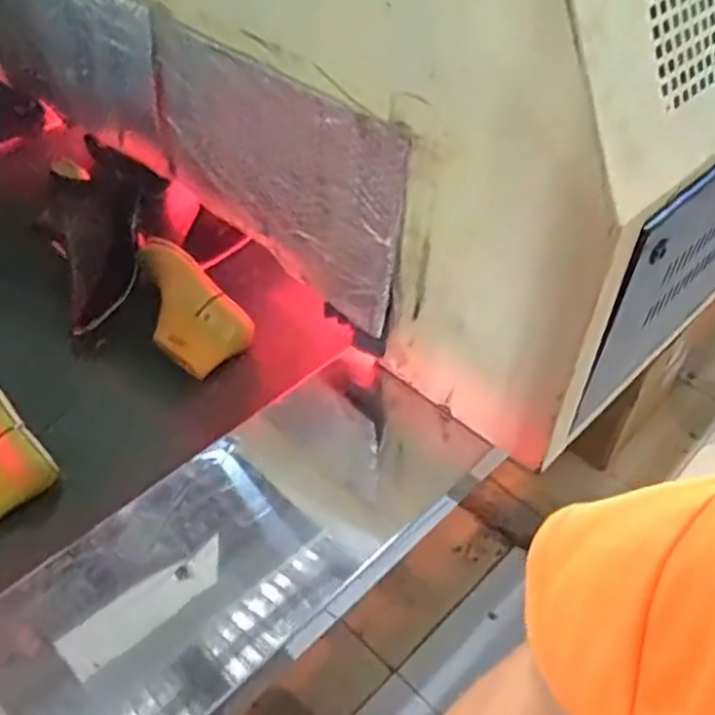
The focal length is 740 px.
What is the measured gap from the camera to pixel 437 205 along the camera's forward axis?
2.360 ft

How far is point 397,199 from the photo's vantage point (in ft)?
2.449

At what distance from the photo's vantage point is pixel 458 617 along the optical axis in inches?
58.77

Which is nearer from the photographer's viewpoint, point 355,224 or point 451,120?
point 451,120

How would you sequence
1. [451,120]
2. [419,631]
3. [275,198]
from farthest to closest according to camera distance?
[419,631] > [275,198] > [451,120]

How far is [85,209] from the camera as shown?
3.487 feet

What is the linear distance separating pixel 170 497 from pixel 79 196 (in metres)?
0.512

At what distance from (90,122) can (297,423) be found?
0.571 metres

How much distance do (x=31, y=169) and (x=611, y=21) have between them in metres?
0.801

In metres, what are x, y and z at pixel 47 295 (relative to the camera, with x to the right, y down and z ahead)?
(-0.444, -0.089, 1.066)

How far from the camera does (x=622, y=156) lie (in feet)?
1.819

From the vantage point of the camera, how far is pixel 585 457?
5.720 feet

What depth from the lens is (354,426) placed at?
1037 millimetres

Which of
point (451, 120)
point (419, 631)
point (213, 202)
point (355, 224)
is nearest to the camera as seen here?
point (451, 120)

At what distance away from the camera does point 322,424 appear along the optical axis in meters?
1.114

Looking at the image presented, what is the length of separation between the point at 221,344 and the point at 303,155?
0.259 m

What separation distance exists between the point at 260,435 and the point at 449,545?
523 mm

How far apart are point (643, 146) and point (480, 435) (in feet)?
1.273

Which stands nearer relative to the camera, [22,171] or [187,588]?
[22,171]

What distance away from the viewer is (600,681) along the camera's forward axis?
266mm

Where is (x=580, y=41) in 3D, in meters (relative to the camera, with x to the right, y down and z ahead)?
(0.158, -0.224, 0.528)

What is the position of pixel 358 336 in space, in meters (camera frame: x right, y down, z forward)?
(0.002, -0.026, 0.912)
